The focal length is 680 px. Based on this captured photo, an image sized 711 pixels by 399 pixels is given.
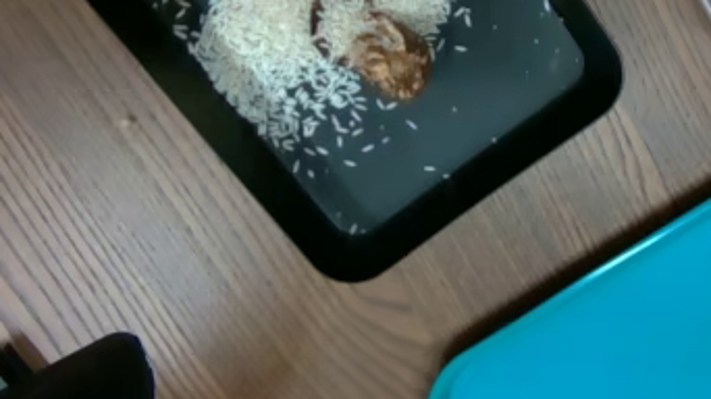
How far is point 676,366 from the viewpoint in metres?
0.393

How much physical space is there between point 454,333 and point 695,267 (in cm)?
14.7

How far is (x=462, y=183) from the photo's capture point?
1.210ft

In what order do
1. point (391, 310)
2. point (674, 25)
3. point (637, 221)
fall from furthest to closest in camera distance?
1. point (391, 310)
2. point (637, 221)
3. point (674, 25)

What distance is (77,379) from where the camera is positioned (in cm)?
8.8

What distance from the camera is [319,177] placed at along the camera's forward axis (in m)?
0.379

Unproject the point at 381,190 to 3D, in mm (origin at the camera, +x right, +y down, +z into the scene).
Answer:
(15, -5, 378)

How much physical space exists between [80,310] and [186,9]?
0.180 m

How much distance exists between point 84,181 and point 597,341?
301 mm

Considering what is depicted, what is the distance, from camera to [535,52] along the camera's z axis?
13.56 inches

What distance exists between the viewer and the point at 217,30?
0.356m

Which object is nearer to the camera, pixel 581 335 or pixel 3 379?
pixel 581 335

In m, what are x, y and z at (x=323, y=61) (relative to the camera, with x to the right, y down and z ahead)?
(-0.016, -0.072, 0.355)

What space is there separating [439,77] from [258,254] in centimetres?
14.1

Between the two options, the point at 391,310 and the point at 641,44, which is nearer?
the point at 641,44

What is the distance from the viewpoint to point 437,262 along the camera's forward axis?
0.388 meters

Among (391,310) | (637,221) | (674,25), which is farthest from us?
(391,310)

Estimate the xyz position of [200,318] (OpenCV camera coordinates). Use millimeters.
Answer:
(-85, 66, 411)

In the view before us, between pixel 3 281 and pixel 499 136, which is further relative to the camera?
pixel 3 281

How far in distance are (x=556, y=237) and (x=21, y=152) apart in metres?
0.291

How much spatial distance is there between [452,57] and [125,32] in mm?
162

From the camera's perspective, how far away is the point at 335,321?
0.404 m

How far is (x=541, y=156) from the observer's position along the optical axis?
0.349m
